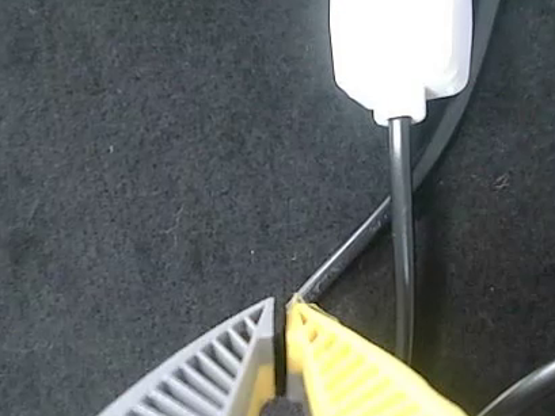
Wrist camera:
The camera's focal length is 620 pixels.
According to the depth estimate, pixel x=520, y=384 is 13.1 cm from the camera.
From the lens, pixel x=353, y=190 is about 15.6 cm away.
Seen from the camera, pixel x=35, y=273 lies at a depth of 18.5 cm.
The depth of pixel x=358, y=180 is 15.6 cm.
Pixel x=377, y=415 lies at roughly 9.4 cm from the camera.
